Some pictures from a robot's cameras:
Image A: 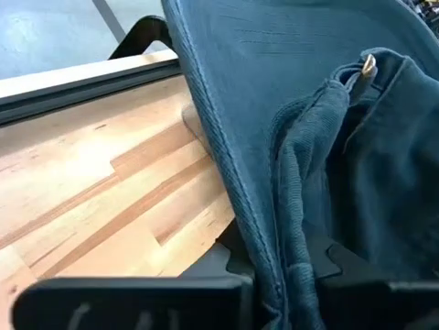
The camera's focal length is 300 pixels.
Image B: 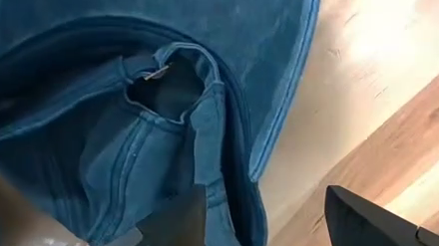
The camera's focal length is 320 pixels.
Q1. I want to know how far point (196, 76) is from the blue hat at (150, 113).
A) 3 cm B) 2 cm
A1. A)

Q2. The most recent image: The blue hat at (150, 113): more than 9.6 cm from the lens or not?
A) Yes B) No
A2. A)

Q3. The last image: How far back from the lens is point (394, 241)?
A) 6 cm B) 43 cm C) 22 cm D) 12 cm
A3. A)

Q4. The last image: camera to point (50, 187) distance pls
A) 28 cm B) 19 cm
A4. B)

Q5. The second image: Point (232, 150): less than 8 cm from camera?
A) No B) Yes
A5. A)

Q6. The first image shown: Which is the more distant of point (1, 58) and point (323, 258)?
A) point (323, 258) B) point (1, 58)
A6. B)

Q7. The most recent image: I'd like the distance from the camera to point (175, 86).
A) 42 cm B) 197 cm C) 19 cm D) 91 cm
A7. C)

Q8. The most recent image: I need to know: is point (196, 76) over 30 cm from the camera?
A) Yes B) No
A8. B)

